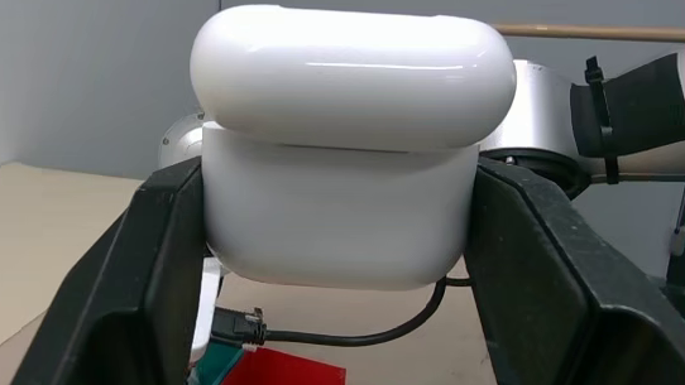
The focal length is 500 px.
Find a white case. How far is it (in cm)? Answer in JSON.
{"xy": [341, 171], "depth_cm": 8.5}
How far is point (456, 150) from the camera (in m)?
0.083
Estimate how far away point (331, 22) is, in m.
0.076
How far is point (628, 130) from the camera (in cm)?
25.1
